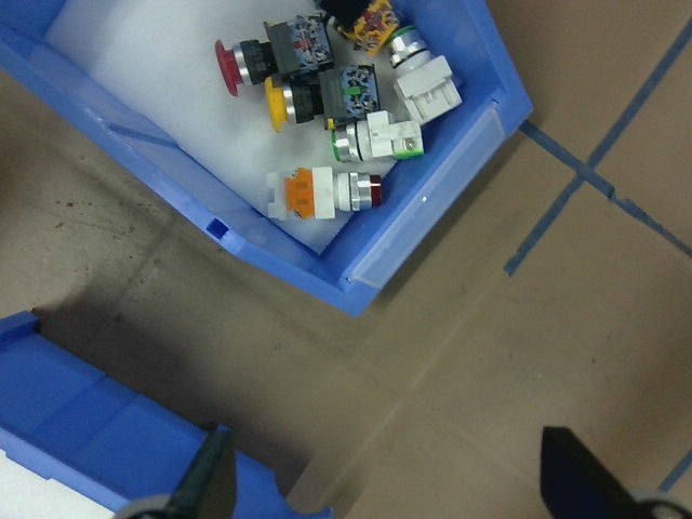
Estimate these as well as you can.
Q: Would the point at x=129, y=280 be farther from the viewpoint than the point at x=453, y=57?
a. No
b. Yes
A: b. Yes
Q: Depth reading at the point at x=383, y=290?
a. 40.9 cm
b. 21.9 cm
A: a. 40.9 cm
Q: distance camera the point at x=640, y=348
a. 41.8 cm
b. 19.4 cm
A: a. 41.8 cm
